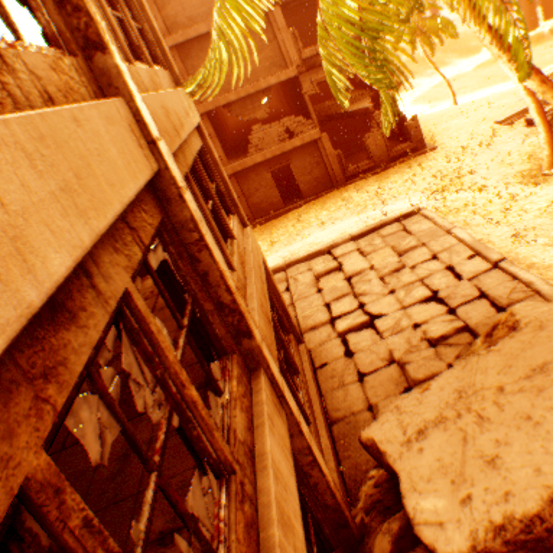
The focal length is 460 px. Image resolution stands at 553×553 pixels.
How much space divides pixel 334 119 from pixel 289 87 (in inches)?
148

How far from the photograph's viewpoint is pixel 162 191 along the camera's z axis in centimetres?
432

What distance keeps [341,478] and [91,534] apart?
6.64m

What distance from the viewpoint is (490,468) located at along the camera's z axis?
4614 mm

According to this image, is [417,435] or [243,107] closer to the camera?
[417,435]

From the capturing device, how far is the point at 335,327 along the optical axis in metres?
11.6

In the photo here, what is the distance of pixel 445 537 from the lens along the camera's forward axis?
4483 mm

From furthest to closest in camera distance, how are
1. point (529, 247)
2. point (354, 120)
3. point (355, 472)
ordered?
point (354, 120), point (529, 247), point (355, 472)

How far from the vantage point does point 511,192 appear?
564 inches

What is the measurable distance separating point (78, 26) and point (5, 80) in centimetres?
172

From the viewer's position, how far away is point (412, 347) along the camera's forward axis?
9.71m

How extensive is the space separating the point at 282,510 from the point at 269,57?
67.6ft

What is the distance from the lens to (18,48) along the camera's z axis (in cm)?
280

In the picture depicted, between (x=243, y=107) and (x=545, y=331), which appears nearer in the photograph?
(x=545, y=331)

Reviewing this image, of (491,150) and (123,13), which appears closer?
(123,13)

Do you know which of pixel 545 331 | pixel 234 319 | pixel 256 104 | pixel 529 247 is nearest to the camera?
pixel 234 319

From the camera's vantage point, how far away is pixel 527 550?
411 centimetres

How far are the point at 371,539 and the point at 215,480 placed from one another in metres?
3.27

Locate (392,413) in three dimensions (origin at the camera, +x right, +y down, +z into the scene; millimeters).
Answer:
(1525, 1723, 6114)

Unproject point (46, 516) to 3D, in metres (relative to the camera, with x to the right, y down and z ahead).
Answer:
(-0.71, 0.74, 1.68)

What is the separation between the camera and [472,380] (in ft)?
18.2

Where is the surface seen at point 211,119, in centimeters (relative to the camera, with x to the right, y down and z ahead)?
(-353, -890, 2538)

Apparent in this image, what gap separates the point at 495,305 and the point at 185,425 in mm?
8334
